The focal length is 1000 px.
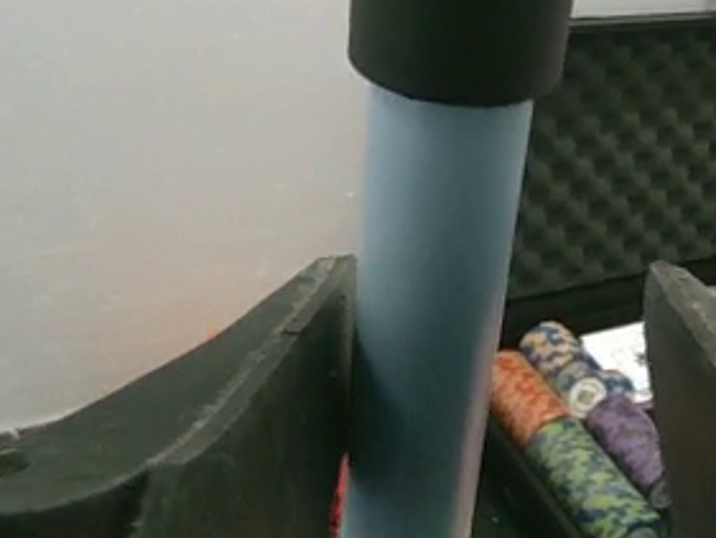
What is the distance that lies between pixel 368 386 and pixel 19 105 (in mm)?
460

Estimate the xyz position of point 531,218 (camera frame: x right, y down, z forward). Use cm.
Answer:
(11.9, -3.5, 67.4)

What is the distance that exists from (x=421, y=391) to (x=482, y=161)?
0.111 feet

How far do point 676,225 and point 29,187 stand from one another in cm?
44.5

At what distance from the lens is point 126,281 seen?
62.5cm

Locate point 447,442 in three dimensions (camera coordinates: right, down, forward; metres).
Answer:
(0.012, 0.023, 0.138)

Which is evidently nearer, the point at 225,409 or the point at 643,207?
the point at 225,409

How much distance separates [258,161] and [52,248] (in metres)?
0.125

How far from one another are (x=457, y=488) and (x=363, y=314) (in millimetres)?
31

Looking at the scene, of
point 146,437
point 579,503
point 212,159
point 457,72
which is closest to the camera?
point 146,437

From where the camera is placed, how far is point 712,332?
0.355ft

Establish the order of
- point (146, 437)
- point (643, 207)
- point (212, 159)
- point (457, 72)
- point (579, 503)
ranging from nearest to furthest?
point (146, 437) → point (457, 72) → point (579, 503) → point (212, 159) → point (643, 207)

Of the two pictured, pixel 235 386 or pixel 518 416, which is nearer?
pixel 235 386

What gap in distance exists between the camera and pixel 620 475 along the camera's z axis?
0.563 m

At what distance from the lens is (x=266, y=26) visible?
569 mm

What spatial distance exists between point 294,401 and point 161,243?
524mm

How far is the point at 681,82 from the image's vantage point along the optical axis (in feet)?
2.204

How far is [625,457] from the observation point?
57.9cm

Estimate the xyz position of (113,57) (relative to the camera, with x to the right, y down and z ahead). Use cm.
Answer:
(-12.9, -11.4, 55.1)

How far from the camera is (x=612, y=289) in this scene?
2.369ft

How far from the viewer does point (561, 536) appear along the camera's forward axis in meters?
0.545

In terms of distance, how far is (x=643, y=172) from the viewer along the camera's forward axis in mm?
695
